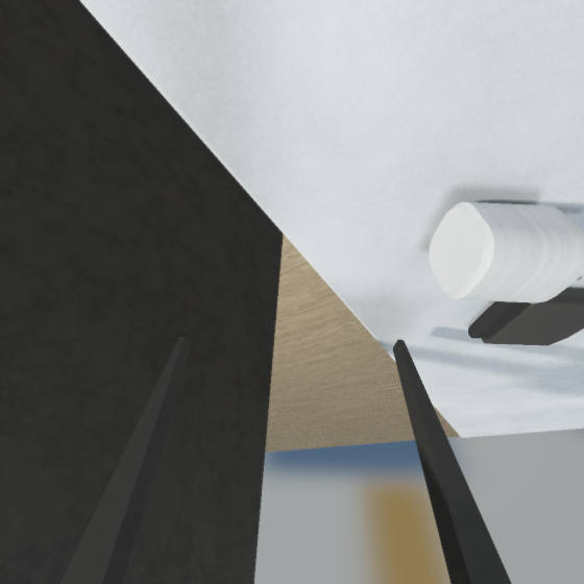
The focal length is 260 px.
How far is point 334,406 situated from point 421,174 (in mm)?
2890

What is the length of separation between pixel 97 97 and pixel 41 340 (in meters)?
0.450

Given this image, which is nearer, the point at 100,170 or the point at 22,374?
the point at 22,374

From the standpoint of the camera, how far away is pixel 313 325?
1494mm

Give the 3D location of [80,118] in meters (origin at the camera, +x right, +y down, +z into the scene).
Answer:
(-0.347, -0.286, 0.422)

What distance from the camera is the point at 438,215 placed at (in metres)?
0.084

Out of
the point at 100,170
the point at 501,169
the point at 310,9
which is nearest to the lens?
the point at 310,9

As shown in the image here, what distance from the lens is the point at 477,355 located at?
158 millimetres

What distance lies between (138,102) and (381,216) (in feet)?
2.284

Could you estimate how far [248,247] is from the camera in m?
0.708

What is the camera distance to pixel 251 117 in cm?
6.4

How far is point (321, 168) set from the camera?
7.4 centimetres

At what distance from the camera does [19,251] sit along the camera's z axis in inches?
11.70

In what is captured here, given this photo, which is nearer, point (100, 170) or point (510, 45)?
point (510, 45)

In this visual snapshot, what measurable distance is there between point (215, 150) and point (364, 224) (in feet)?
0.169

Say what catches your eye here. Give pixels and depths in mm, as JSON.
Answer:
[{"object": "plug", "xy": [506, 252], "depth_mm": 64}]

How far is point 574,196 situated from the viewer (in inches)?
3.06

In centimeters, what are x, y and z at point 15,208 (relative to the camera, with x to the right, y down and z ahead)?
(-33.2, -10.1, 30.8)
